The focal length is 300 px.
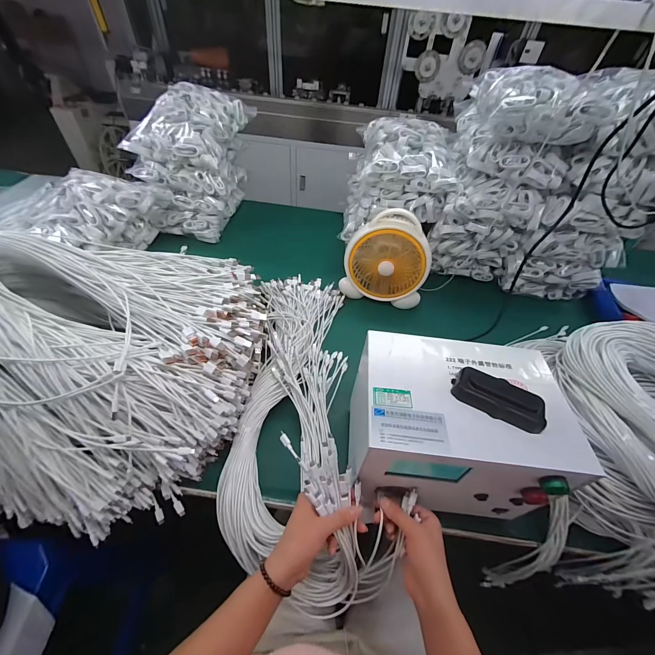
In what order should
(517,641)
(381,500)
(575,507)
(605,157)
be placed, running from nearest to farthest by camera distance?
1. (381,500)
2. (575,507)
3. (605,157)
4. (517,641)

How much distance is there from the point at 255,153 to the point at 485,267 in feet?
5.930

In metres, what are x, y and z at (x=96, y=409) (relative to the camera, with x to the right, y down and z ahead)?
(-0.334, 0.118, 0.432)

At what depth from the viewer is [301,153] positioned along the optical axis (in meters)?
2.071

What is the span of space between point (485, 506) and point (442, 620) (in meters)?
0.172

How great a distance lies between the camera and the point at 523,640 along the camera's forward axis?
1036 mm

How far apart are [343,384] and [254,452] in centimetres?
22.2

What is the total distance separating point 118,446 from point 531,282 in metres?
1.029

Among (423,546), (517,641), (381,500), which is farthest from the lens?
(517,641)

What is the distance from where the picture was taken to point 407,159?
0.735 m

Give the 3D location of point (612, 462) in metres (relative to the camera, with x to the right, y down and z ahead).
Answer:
(0.386, 0.183, 0.404)

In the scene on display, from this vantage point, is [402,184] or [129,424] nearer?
[129,424]

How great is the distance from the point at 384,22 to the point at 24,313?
269.7 cm

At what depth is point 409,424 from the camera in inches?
14.13

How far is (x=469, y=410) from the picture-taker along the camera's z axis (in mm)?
381

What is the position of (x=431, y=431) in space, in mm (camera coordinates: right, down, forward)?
(123, 124, 355)

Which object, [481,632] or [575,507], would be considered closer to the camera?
[575,507]

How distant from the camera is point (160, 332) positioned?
0.510m

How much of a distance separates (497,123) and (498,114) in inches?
0.92

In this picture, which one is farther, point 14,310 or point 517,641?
point 517,641

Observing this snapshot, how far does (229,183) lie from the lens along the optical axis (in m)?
0.961

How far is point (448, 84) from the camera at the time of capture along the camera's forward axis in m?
1.815

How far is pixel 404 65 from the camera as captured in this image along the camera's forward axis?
1806 millimetres
